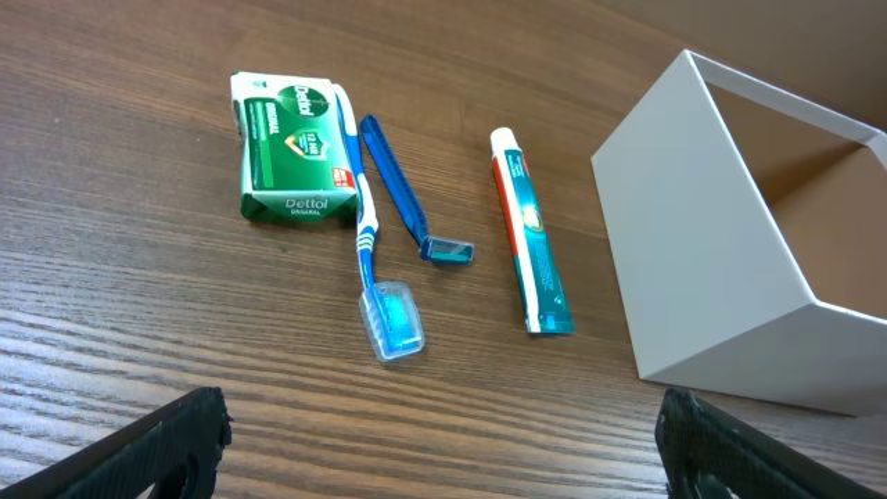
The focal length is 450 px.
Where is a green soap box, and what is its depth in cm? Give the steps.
Pixel: (297, 178)
Endpoints: (244, 149), (342, 141)
Apparent size = √((342 − 244)² + (149 − 141)²) = 98 px
Actual size ≈ 4.8 cm
Distance from the camera = focal length × actual size ÷ apparent size = 450 × 4.8 ÷ 98 = 22.0 cm
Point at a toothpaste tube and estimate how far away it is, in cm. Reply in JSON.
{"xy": [549, 320], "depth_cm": 24.8}
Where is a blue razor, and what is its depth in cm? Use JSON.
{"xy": [445, 251], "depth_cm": 24.7}
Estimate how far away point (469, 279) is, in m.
0.257
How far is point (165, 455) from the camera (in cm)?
7.6
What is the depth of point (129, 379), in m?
0.173
